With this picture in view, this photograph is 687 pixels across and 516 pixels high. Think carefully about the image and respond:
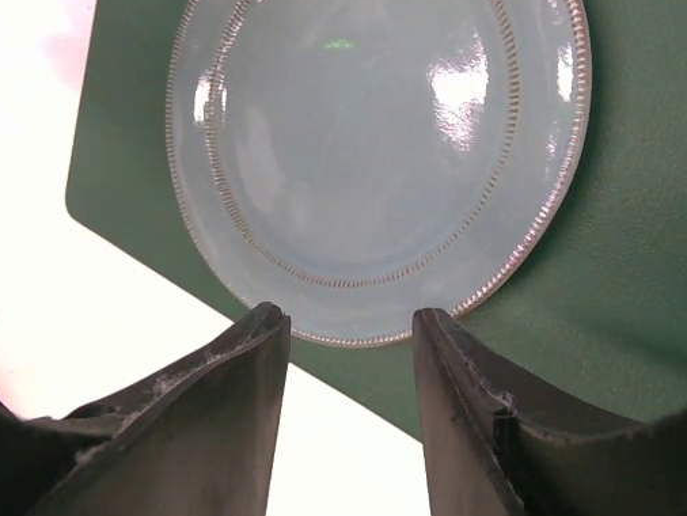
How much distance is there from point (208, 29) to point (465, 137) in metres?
0.154

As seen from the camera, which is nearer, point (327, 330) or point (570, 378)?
point (570, 378)

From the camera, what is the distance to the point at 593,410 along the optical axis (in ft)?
0.246

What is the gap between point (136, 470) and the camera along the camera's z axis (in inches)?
2.05

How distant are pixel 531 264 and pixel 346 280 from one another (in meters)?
0.086

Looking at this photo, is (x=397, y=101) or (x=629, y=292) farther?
(x=397, y=101)

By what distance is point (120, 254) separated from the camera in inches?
14.54

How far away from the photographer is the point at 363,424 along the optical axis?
0.273 metres

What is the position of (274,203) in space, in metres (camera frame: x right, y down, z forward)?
(-0.036, -0.029, 0.280)

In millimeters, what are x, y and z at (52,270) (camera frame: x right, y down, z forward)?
(-226, 10, 417)

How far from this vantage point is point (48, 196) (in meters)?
0.411

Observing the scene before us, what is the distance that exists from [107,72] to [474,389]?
0.358 m

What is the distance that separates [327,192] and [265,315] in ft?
0.461

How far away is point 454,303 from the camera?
22.3 cm

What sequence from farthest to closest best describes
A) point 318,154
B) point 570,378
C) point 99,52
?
point 99,52 > point 318,154 > point 570,378

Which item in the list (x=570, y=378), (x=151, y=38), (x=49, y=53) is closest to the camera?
(x=570, y=378)

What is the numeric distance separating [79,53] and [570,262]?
1.157 feet

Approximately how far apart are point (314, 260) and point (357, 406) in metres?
0.078

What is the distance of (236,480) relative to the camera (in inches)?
3.72

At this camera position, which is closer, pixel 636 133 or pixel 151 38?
pixel 636 133

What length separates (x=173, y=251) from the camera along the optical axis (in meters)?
0.339

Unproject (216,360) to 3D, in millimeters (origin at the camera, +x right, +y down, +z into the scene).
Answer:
(-23, 19, 98)

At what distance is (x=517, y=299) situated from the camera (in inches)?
8.75
